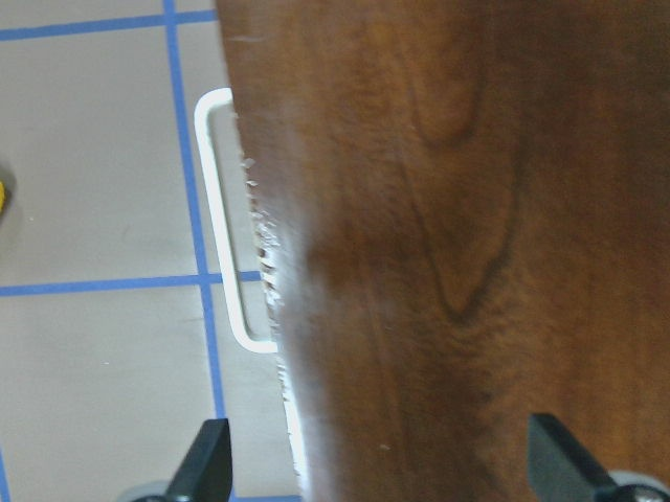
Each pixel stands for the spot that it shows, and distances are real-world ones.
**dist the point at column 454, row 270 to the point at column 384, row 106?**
9.1 cm

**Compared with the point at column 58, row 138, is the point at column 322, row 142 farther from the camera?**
nope

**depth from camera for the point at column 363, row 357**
25.9 cm

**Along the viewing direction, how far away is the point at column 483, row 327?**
25.6 cm

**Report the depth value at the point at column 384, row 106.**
24.0 cm

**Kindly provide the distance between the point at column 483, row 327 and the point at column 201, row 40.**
35.7 cm

